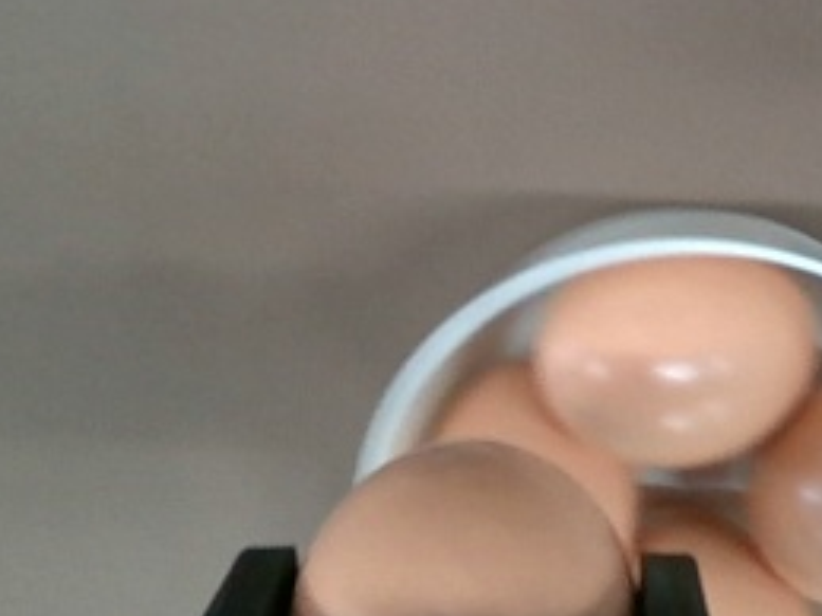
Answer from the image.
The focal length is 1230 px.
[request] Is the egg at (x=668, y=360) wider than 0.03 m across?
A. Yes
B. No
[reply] A
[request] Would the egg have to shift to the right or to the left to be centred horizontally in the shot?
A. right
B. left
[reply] B
